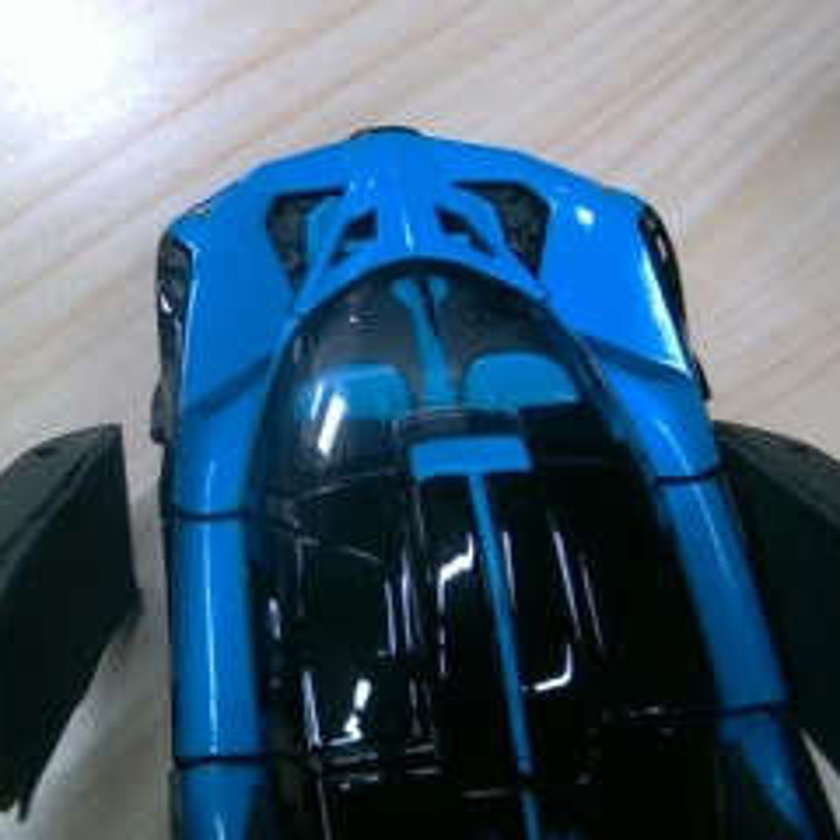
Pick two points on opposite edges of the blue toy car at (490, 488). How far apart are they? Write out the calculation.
Physical size ≈ 5.9 cm
Edge pixels: (162, 504), (718, 477)
Size in the image = √((718 - 162)² + (504 - 477)²) = 557 px
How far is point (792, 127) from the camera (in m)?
0.139
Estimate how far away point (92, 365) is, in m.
0.119
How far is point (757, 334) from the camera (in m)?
0.122
